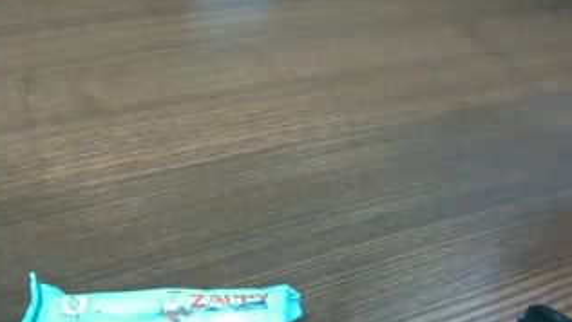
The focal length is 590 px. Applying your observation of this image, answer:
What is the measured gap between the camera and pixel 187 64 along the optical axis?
0.405 metres

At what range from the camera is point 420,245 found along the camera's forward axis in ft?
1.099

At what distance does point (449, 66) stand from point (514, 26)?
0.113 meters

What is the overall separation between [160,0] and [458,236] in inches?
11.09

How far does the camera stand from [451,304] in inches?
12.24

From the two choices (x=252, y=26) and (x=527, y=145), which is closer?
(x=527, y=145)

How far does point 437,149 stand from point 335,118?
6.8cm

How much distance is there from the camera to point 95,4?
433 millimetres

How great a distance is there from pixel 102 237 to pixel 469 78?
1.020 feet

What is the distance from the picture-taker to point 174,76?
1.287ft

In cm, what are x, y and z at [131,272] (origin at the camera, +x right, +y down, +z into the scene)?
(-7.5, 5.3, 27.8)

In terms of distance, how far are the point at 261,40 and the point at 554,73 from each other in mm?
243

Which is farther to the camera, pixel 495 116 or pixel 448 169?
pixel 495 116

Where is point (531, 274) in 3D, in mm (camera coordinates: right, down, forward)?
(131, 61, 339)

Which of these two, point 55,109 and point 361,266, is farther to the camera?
point 55,109

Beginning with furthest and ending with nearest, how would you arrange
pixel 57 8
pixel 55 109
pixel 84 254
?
pixel 57 8
pixel 55 109
pixel 84 254

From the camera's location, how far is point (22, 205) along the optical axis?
0.950ft

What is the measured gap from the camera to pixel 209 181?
33.2cm

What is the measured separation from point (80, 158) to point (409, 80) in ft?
0.820

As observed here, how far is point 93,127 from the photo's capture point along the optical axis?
1.116ft

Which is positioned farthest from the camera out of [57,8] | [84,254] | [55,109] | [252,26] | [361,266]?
[252,26]

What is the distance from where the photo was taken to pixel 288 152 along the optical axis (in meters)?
0.363

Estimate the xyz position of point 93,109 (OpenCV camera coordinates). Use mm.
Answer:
(-120, -32, 352)
